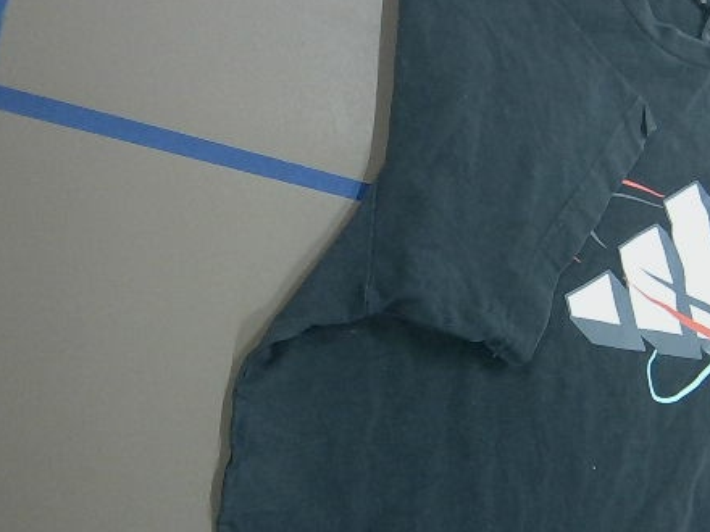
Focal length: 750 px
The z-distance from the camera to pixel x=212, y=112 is 34.5 centimetres.
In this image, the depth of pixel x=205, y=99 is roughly 34.4 centimetres.
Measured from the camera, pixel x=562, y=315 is 43.1 centimetres away.
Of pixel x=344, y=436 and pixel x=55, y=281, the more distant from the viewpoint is pixel x=344, y=436.
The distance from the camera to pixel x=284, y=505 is 34.5 centimetres.
